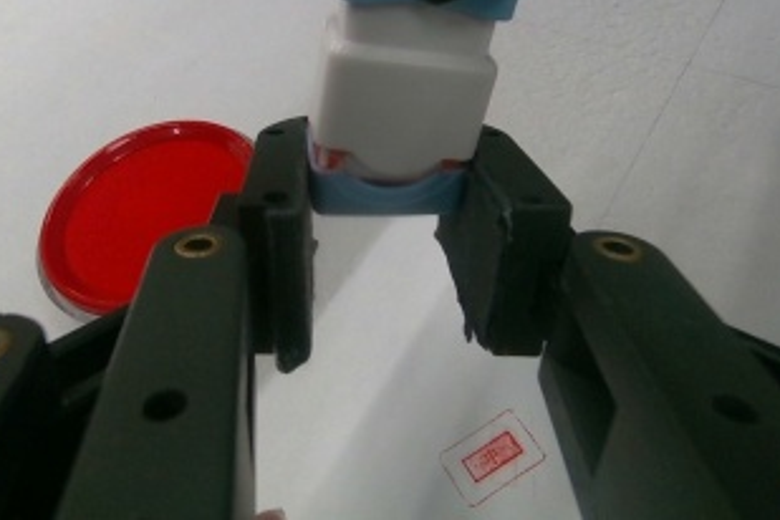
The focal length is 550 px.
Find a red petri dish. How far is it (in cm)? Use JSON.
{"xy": [142, 193], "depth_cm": 18.1}
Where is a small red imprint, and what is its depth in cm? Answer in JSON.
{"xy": [503, 450], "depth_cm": 13.0}
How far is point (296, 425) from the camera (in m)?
0.141
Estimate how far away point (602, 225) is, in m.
0.161
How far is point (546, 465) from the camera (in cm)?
12.6
